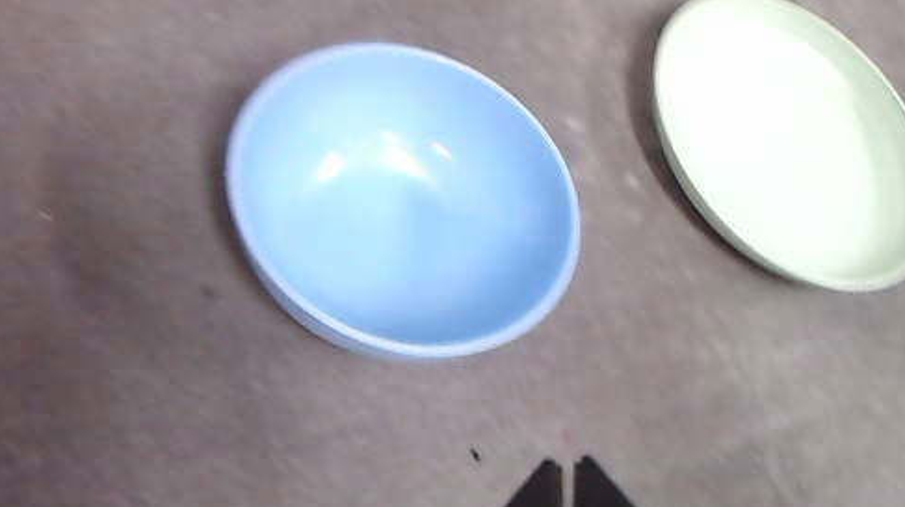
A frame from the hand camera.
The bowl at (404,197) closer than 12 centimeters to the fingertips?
no
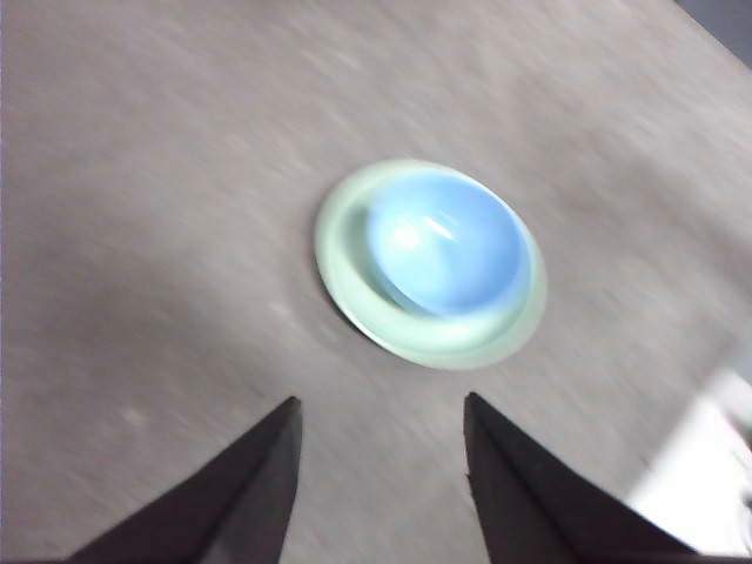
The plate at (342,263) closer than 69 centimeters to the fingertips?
yes
